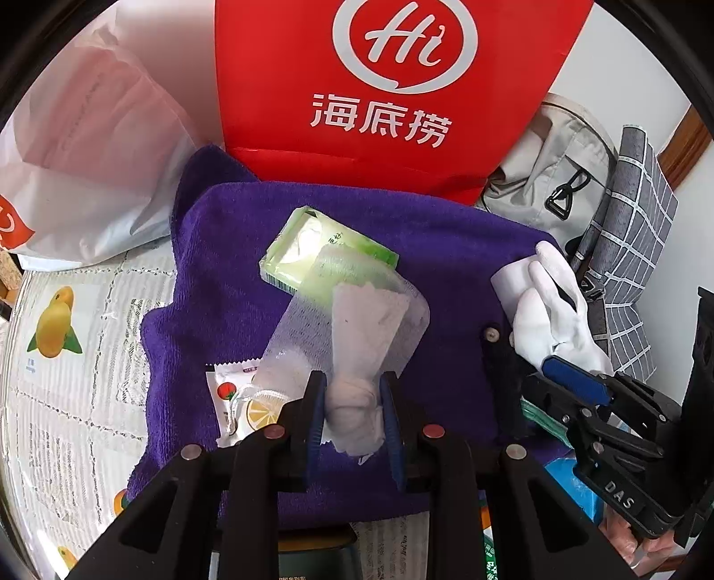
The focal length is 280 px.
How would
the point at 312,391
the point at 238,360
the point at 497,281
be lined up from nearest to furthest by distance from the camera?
1. the point at 312,391
2. the point at 238,360
3. the point at 497,281

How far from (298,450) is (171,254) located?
0.605ft

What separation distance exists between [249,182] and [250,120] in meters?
0.047

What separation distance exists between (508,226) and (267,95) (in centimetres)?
23.2

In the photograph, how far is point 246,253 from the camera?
6.72 inches

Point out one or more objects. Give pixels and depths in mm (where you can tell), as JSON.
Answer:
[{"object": "mesh pouch", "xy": [353, 330]}, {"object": "purple towel", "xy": [446, 250], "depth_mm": 223}, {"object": "green pack", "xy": [313, 254], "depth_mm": 161}]

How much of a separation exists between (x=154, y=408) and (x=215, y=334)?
2.24 inches

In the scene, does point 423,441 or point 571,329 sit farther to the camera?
point 571,329

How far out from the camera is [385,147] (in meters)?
0.174

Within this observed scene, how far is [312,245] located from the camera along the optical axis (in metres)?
0.164

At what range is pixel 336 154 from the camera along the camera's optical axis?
0.589 ft

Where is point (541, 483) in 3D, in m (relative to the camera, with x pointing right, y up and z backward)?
(0.050, -0.046, -0.048)

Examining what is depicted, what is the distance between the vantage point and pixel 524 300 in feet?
0.578

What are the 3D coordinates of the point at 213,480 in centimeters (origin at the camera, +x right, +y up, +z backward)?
(-4.1, -5.0, -6.1)

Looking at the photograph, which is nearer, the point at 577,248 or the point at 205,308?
the point at 205,308

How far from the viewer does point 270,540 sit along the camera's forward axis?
0.041m

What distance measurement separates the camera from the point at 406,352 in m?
0.172

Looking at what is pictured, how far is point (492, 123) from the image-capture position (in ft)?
0.484
